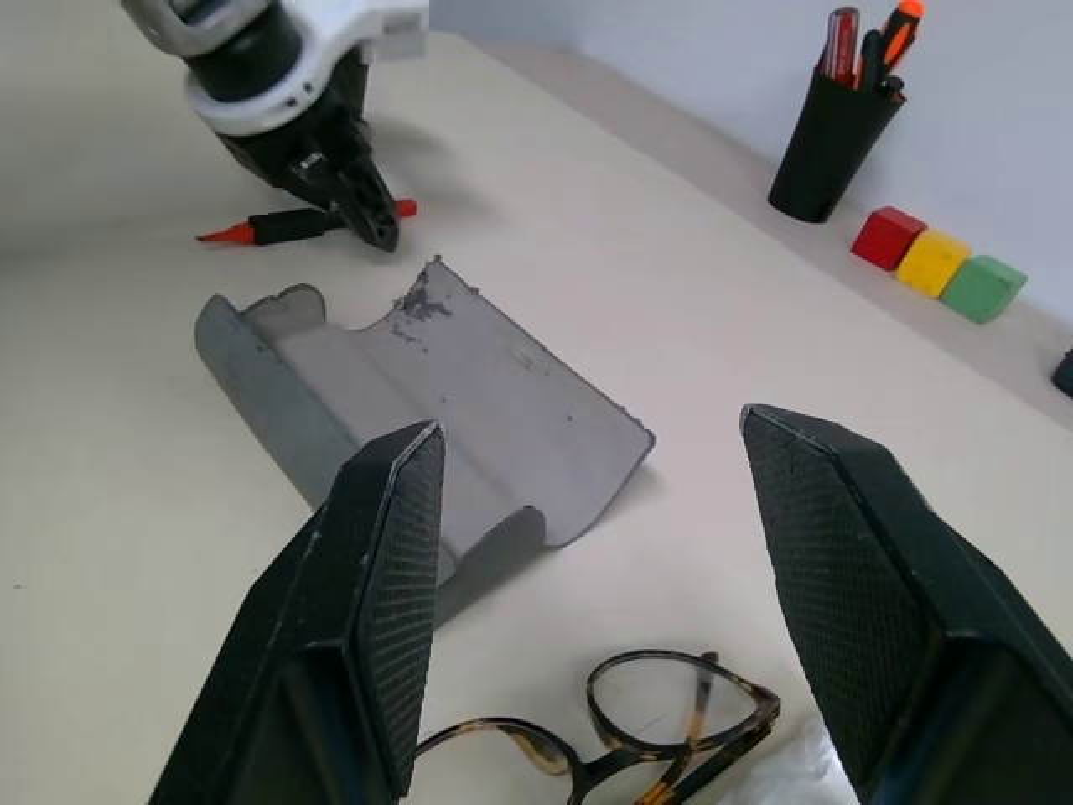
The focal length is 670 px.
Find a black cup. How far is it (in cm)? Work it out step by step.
Pixel: (810, 171)
Edge pixels: (809, 221), (857, 91)
Size in the image = √((857 − 809)² + (221 − 91)²) = 139 px
Real size ≈ 11.5 cm
Distance from the camera = focal length × real size ÷ size in the image = 670 × 11.5 ÷ 139 = 55.4 cm
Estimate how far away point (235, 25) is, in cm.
27.5
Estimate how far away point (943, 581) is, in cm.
6.1
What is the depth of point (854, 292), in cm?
52.0
